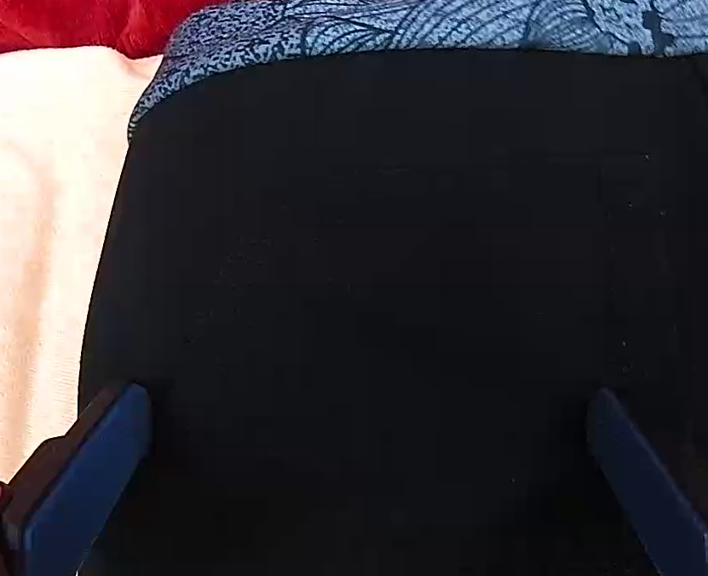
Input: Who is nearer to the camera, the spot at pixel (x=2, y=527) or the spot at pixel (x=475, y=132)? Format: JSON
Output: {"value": "spot at pixel (x=2, y=527)"}
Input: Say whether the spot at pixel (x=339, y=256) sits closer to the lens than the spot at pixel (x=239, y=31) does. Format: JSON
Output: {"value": true}
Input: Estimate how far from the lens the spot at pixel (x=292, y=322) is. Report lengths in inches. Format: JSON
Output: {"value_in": 4.4}
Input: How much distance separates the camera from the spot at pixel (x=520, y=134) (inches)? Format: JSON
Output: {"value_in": 4.7}
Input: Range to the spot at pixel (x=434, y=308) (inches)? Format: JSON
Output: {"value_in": 4.3}
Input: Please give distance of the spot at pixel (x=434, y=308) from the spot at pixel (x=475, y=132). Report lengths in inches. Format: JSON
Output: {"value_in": 1.8}
